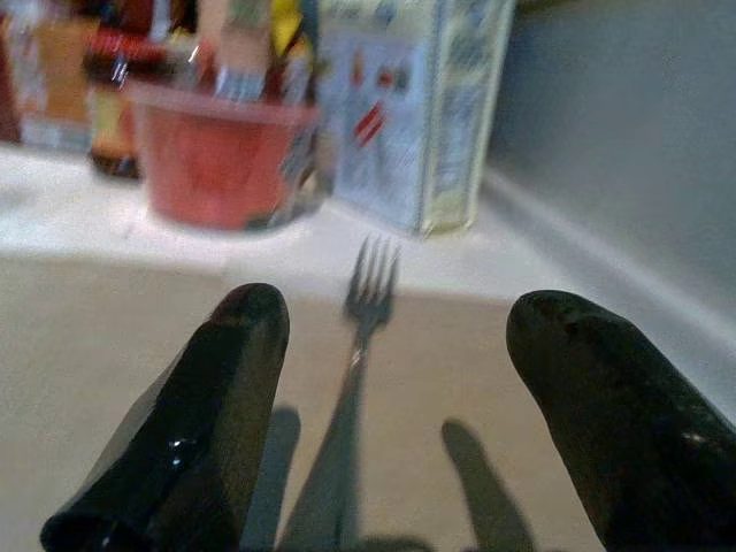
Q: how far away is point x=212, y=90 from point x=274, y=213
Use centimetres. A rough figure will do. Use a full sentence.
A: The straight-line distance between point x=274, y=213 and point x=212, y=90 is 10cm.
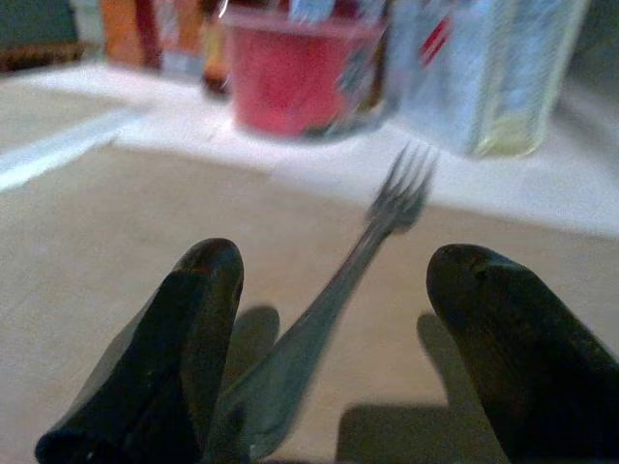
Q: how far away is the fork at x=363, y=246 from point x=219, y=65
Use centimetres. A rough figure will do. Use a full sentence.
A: The straight-line distance between point x=219, y=65 and the fork at x=363, y=246 is 28cm.
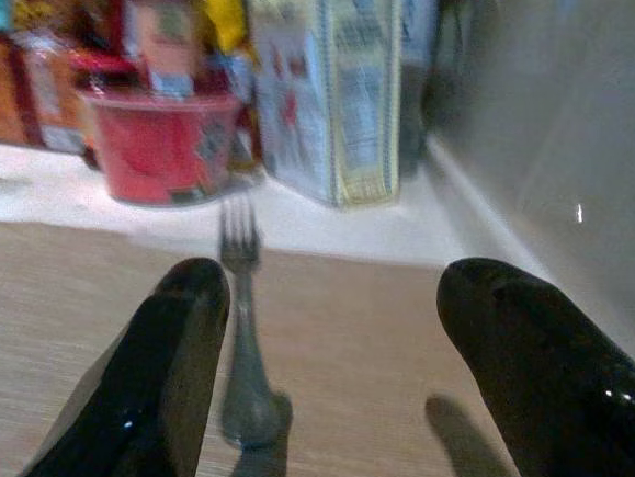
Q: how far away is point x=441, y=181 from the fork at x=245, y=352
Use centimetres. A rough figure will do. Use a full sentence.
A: The straight-line distance between the fork at x=245, y=352 and point x=441, y=181 is 30cm.
